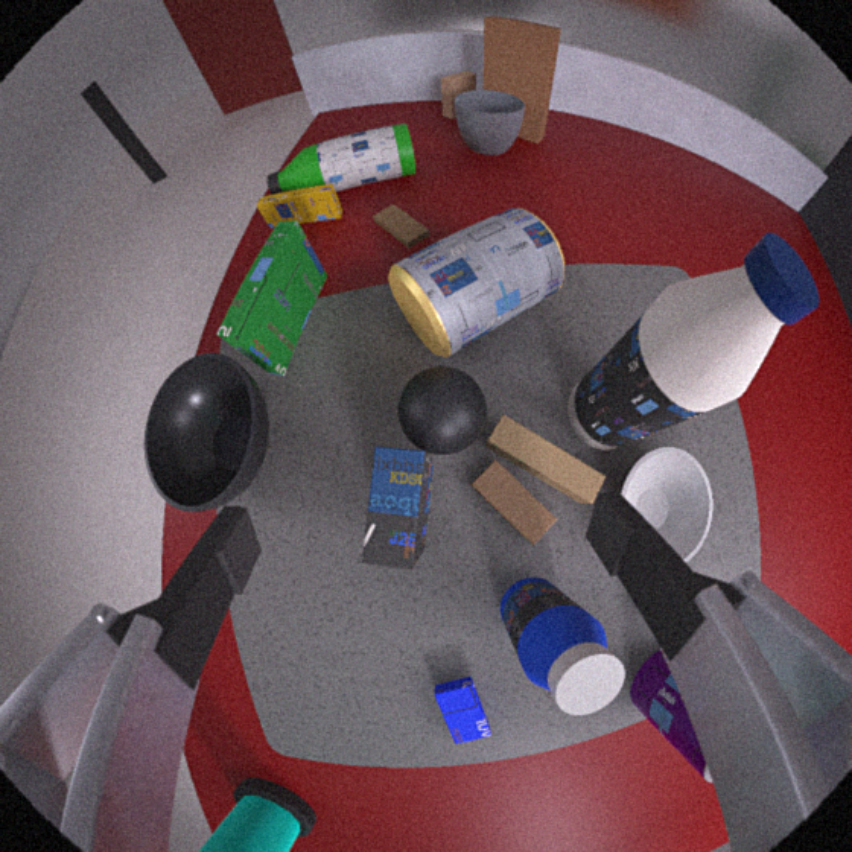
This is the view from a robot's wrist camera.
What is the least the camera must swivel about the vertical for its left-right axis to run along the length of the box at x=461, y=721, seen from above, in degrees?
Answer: 72°.
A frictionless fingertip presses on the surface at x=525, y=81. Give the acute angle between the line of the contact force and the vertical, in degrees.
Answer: 90°.
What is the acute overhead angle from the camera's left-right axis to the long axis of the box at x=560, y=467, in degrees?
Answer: 32°.
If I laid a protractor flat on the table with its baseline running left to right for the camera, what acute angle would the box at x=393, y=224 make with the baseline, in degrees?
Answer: 50°.
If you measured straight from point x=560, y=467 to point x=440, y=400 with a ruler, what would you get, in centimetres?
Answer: 9.2 centimeters.
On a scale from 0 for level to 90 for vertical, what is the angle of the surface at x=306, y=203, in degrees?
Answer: 89°.
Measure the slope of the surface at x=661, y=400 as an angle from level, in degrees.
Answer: 90°.
